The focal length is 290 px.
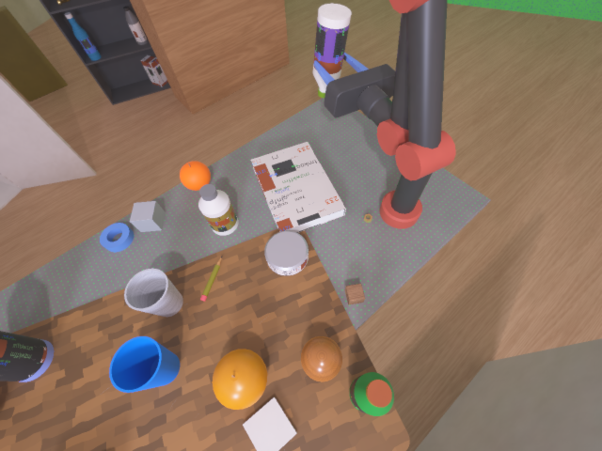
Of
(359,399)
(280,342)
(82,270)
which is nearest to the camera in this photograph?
(359,399)

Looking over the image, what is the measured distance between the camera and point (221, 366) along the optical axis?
1.421 ft

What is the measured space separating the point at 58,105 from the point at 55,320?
2077 mm

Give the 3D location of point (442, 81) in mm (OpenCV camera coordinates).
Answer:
(195, -198, 403)

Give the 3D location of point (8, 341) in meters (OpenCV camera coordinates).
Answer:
(-0.446, 0.177, 0.447)

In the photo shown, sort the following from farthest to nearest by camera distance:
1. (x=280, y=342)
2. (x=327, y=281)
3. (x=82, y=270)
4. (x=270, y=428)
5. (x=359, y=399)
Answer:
(x=82, y=270) → (x=327, y=281) → (x=280, y=342) → (x=270, y=428) → (x=359, y=399)

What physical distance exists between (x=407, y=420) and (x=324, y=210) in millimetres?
858

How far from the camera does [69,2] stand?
152.1 centimetres

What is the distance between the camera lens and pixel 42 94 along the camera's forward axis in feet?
6.608

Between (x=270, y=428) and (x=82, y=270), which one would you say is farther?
(x=82, y=270)

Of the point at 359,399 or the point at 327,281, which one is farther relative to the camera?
the point at 327,281

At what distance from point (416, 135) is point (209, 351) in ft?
1.620

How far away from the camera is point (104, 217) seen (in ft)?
4.873

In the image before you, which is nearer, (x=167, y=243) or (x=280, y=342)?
(x=280, y=342)

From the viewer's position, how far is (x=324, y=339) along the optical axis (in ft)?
1.511

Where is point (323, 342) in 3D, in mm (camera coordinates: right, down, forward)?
(34, 181, 453)

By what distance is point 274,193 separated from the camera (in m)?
0.641

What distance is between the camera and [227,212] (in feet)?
1.887

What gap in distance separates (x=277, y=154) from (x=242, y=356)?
44.9 centimetres

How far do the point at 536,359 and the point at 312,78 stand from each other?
1.892m

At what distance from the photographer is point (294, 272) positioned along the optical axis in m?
0.561

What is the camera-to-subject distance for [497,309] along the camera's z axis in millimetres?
1171

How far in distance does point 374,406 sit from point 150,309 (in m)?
0.360
